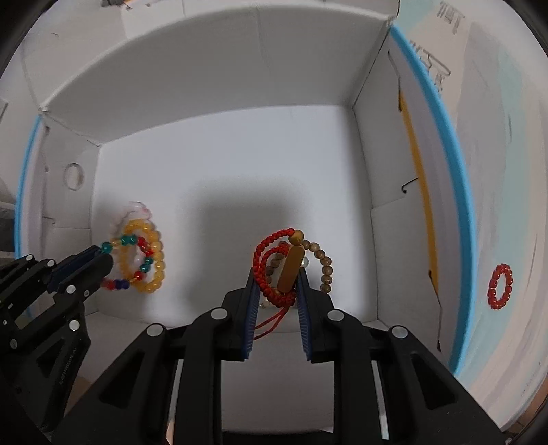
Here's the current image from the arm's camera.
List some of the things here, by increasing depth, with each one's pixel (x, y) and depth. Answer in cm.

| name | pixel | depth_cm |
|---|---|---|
| multicolored bead bracelet | [140, 233] | 17.0 |
| white cardboard box | [236, 125] | 19.1 |

